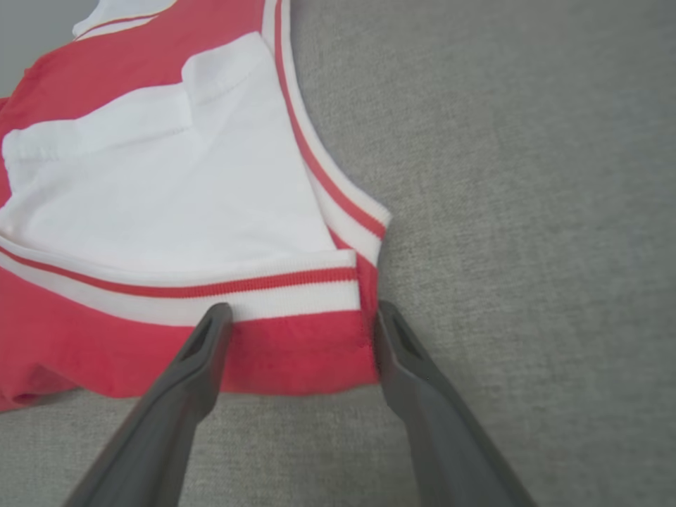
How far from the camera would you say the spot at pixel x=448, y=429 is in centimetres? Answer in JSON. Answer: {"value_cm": 6.5}
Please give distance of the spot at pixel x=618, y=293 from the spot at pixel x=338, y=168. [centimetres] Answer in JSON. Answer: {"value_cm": 7.9}
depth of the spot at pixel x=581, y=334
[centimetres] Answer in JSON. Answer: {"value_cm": 8.2}
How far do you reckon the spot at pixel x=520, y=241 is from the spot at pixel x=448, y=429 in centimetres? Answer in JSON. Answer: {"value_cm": 5.1}
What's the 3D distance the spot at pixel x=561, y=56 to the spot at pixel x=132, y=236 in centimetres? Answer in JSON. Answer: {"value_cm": 15.1}
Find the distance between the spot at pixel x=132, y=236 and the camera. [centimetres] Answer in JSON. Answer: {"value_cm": 12.0}
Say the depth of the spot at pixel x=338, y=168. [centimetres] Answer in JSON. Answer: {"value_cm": 11.6}
